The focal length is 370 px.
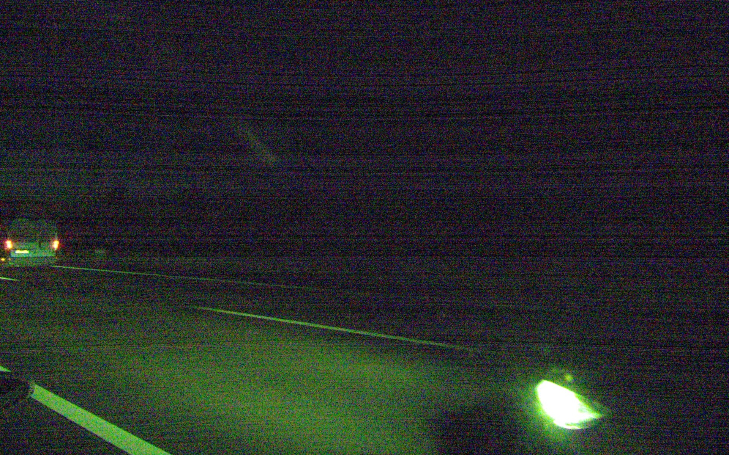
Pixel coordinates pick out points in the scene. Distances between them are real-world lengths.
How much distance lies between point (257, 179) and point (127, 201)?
24039 mm

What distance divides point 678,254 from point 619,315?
15285mm

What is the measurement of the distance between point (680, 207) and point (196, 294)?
2589 centimetres

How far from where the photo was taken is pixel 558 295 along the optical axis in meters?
10.5

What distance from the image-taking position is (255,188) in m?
44.2

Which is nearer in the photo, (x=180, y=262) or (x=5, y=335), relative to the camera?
(x=5, y=335)

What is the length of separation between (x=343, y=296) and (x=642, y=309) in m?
6.99

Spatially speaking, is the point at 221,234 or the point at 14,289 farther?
the point at 221,234

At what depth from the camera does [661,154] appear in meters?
21.9

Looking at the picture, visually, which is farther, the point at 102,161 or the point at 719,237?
the point at 102,161

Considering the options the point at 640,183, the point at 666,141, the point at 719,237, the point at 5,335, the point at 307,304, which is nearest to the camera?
the point at 5,335

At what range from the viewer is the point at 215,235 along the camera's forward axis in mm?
49187

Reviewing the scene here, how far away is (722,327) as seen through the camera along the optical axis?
21.9 ft

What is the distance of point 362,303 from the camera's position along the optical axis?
8995 millimetres

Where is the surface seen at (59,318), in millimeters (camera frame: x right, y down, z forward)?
(-5815, 1535, 7095)

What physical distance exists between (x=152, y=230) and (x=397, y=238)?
39.7m

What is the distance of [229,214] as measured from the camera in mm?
46208

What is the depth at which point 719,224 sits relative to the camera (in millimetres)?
17162

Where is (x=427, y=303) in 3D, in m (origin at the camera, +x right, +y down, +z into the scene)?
(1.52, 1.63, 9.12)

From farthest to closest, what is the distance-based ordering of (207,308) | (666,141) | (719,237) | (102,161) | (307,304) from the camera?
1. (102,161)
2. (666,141)
3. (719,237)
4. (307,304)
5. (207,308)

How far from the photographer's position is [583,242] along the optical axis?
4089 centimetres

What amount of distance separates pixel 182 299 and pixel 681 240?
2368cm

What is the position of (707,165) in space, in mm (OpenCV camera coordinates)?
(15738, -3076, 17143)
